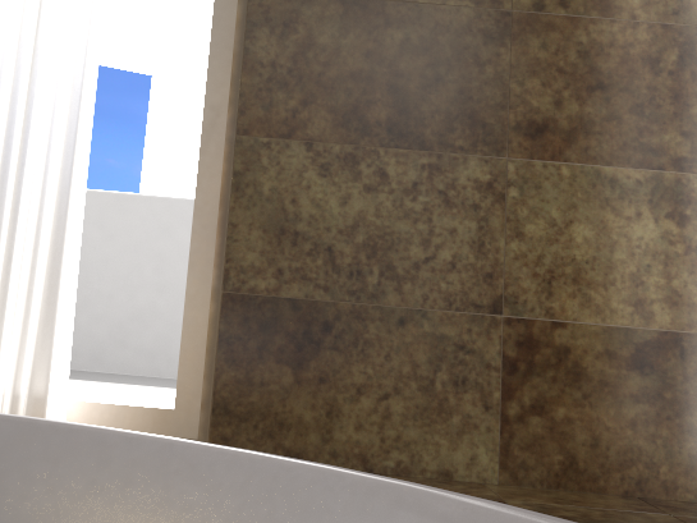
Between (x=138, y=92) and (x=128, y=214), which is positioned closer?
(x=128, y=214)

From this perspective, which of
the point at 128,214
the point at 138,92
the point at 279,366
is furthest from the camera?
the point at 138,92

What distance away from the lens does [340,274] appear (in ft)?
8.48

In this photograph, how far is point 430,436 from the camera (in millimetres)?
2591

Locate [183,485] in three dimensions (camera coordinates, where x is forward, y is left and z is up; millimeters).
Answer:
(1078, 154, -201)

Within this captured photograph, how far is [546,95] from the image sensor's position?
8.66 ft

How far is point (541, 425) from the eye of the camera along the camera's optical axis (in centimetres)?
261

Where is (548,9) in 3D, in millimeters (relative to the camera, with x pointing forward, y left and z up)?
(2648, -484, 601)

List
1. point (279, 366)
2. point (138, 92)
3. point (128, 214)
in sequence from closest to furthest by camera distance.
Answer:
point (279, 366) → point (128, 214) → point (138, 92)

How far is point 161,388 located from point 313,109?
7.35 ft

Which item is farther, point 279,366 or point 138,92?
point 138,92

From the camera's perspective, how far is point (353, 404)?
258cm

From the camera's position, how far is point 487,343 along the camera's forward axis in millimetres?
2609

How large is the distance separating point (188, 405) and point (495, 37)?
1120 millimetres

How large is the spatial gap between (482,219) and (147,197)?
110 inches

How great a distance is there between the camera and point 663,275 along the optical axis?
2.65 m

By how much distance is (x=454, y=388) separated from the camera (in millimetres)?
2599

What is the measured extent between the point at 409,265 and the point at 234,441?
0.55 meters

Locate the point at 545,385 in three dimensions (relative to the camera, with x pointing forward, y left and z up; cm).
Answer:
(262, -43, -26)

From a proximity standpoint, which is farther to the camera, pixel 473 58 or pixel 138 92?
pixel 138 92

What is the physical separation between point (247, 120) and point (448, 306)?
2.03 feet

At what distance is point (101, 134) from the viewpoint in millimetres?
18166

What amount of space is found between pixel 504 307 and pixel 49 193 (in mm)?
1065
